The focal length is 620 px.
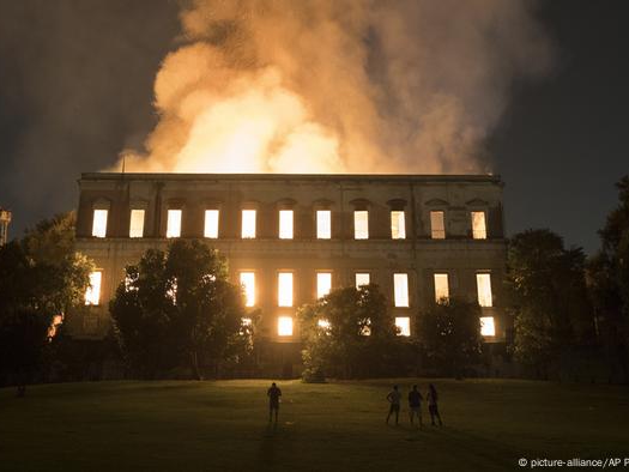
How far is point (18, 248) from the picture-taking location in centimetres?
3963

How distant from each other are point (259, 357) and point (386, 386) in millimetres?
16532

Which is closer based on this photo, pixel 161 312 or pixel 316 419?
pixel 316 419

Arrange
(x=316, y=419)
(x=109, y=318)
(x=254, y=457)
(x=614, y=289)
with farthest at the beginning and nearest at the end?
(x=109, y=318)
(x=614, y=289)
(x=316, y=419)
(x=254, y=457)

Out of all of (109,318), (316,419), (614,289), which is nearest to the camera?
(316,419)

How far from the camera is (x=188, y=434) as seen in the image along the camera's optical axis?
61.0 feet

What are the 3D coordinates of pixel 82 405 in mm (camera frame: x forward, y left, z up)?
(26615, 10162, -7414)

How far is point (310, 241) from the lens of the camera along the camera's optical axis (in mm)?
55125

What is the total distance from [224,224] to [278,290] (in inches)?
307

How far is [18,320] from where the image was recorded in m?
34.9

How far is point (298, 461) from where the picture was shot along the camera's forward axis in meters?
14.5

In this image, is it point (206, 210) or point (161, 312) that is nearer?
point (161, 312)

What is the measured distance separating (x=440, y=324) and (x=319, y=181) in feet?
64.7

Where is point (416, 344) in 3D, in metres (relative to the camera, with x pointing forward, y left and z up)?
(48.51, -7.93, -8.46)

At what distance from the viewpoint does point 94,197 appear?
55985 millimetres

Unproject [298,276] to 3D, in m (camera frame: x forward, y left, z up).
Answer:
(54.27, 1.38, -3.53)

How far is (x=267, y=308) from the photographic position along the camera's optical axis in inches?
2099

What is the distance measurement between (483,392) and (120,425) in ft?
68.0

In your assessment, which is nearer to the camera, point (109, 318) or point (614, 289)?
point (614, 289)

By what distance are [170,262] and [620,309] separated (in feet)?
90.5

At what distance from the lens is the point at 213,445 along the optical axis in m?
16.5

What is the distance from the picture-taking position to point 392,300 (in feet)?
177

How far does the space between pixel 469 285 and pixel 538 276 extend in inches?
329
